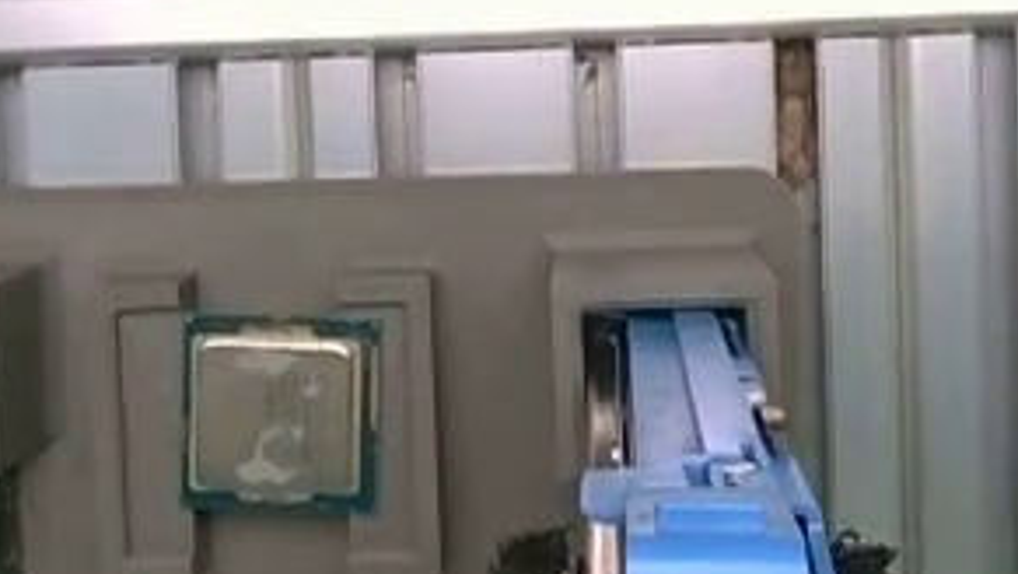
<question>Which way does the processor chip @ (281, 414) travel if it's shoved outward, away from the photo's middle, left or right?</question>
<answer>Left.</answer>
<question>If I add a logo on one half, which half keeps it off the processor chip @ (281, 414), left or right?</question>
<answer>Right.</answer>
